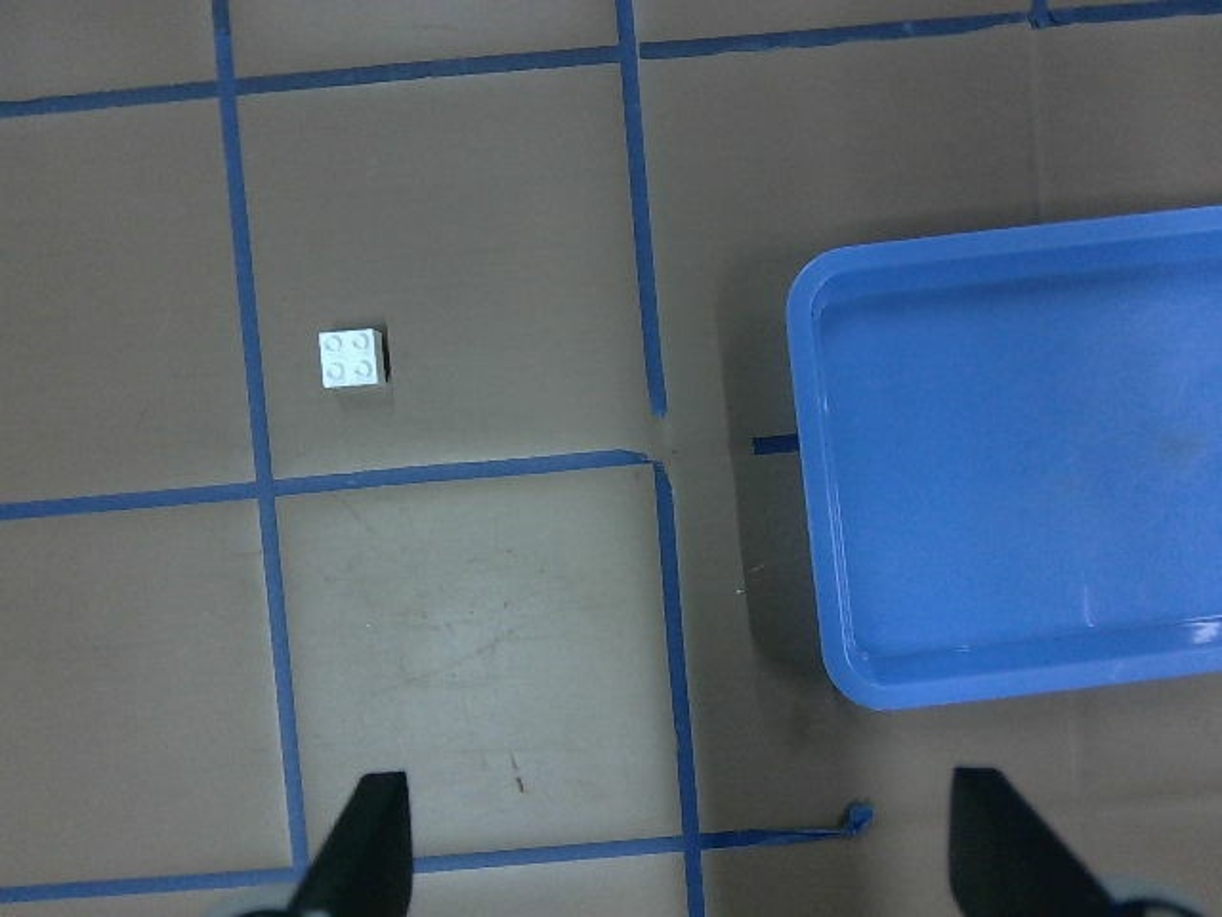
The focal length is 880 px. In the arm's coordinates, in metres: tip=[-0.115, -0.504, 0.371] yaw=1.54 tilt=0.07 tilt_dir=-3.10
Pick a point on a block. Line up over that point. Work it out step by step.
Block: pixel (350, 354)
Where the gripper would land: (640, 534)
Offset right in the image ≈ -0.175 m
Offset up in the image ≈ 0.112 m
Image right, in the arm's axes = (cos(yaw), sin(yaw)) = (cos(1.54), sin(1.54)) = (0.031, 1.000)
Image up, in the arm's axes = (-sin(yaw), cos(yaw)) = (-1.000, 0.031)
Move = offset right × image right + offset up × image up = -0.175 × (0.031, 1.000) + 0.112 × (-1.000, 0.031) = (-0.117, -0.172) m
Target = tip + move = (-0.115, -0.504) + (-0.117, -0.172) = (-0.232, -0.676) m
Length of the move = √((-0.117)² + (-0.172)²) = 0.208 m
Lined up before moving (within 0.02 m)? 0.208 ≥ 0.02, so no
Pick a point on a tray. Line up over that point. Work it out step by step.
Tray: pixel (1007, 390)
Where the gripper would land: (640, 534)
Offset right in the image ≈ 0.221 m
Offset up in the image ≈ 0.087 m
Image right, in the arm's axes = (cos(yaw), sin(yaw)) = (cos(1.54), sin(1.54)) = (0.031, 1.000)
Image up, in the arm's axes = (-sin(yaw), cos(yaw)) = (-1.000, 0.031)
Move = offset right × image right + offset up × image up = 0.221 × (0.031, 1.000) + 0.087 × (-1.000, 0.031) = (-0.080, 0.224) m
Target = tip + move = (-0.115, -0.504) + (-0.080, 0.224) = (-0.195, -0.280) m
Length of the move = √((-0.080)² + 0.224²) = 0.238 m
Lined up before moving (within 0.02 m)? 0.238 ≥ 0.02, so no
